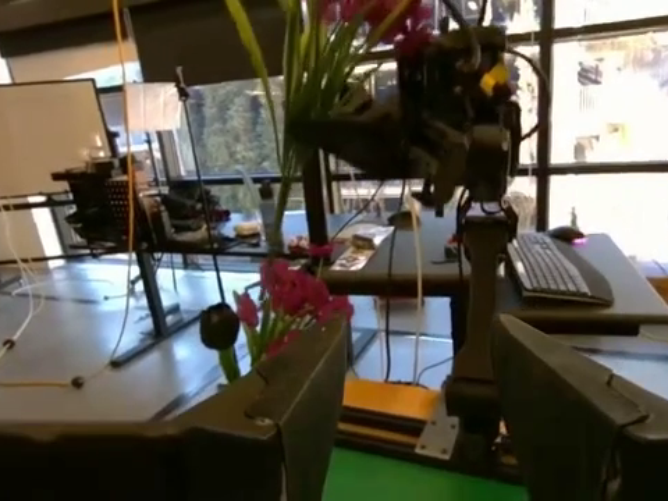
Prompt: Length of the straight line joining the keyboard at pixel (553, 265) and the spot at (114, 361)? Report lengths in meters. Just the number. Not visible? Then just say "null".
Response: 2.73

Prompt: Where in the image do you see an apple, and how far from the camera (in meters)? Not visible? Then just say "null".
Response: null

Prompt: How far does the spot at (366, 465) lie from the point of view of this shot? Report lengths in meters. Just the number.
Response: 0.63

Prompt: Give me the range from the camera to the spot at (508, 132). Report lengths in meters. Just the number.
Response: 0.39

